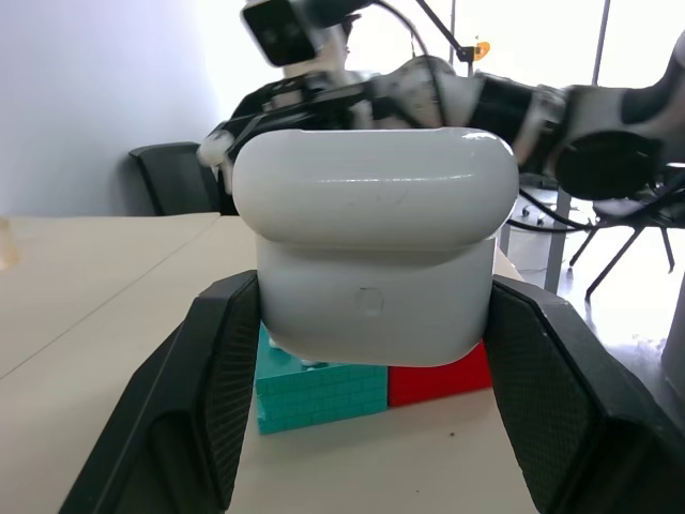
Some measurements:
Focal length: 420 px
Tell me the distance from the viewpoint to the spot at 547,118. [inches]
Around 11.7 inches.

Looking at this photo, what's the depth of the spot at 322,176? [inches]
Around 3.0 inches.

what is distance between the spot at 467,191 and the spot at 322,176
[inches]
Around 1.0 inches.

Kindly provide the distance between the spot at 25,367 and the spot at 323,436. [inches]
Around 10.3 inches.

I'd like to know how much farther the spot at 25,367 is than the spot at 323,436 from where the camera is. [inches]
Around 3.3 inches.

What's the camera depth reading for the spot at 160,358? [inches]
Around 2.6 inches.

Let me know whether the spot at 467,191 is farther from the camera than 6 inches.
No.

Taking depth into account, what's the distance between the spot at 160,358 and the spot at 547,118? [inches]
Around 12.2 inches.

